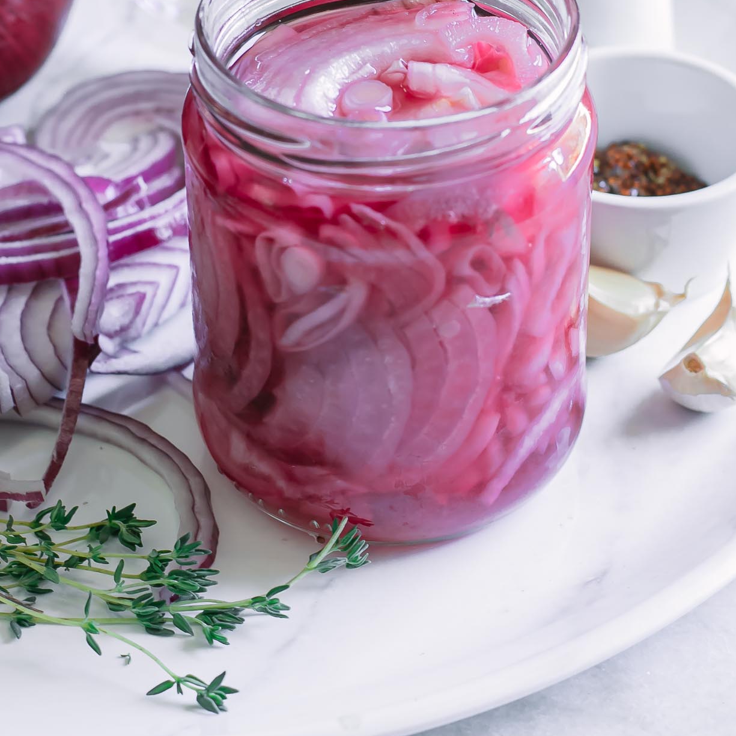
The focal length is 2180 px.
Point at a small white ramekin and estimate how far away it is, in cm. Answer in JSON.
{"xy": [696, 145], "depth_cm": 52.7}
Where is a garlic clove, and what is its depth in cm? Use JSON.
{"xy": [712, 361], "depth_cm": 48.0}
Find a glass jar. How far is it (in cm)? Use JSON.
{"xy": [389, 255], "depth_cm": 41.3}
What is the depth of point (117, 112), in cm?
57.4
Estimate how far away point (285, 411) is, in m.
0.438
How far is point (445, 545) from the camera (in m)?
0.457
